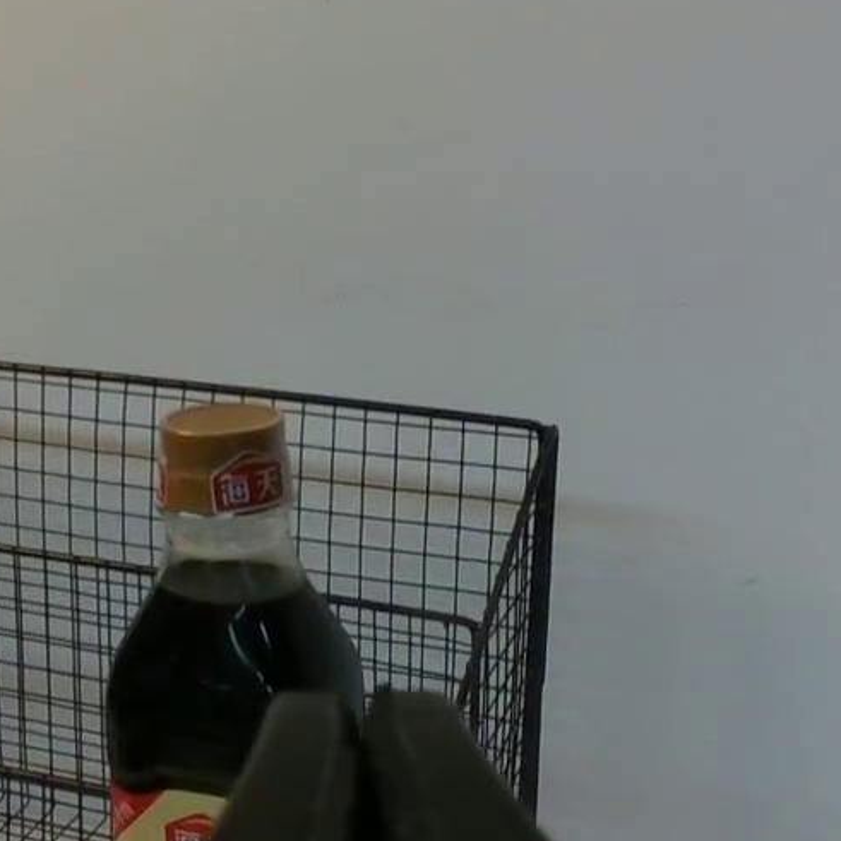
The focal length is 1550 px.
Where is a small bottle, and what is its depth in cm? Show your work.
Position in the image: (237, 639)
Opposite edges: (110, 679), (358, 666)
Size in the image = sqrt((358 - 110)^2 + (679 - 666)^2) = 248 px
Real size: about 6.6 cm
Distance from the camera = focal length * real size / size in the image = 1550 * 6.6 / 248 = 41.2 cm
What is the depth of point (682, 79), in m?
0.569
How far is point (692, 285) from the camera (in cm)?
59.1
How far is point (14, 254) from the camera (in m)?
0.689
